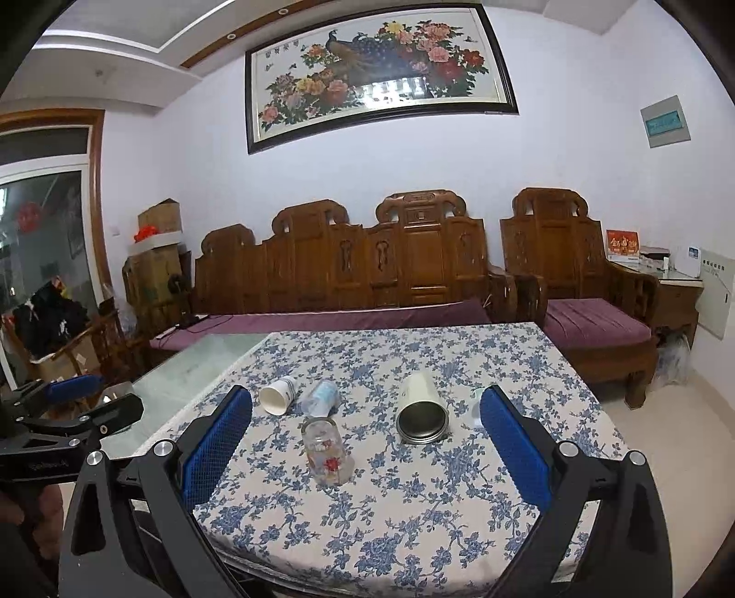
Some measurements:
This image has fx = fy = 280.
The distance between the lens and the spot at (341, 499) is 355 mm.
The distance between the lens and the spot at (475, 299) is 1489 mm.
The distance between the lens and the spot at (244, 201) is 1808 mm.
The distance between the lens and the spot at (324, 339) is 975 mm.
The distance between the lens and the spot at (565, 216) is 1302 mm.
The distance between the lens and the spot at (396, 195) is 1555 mm.
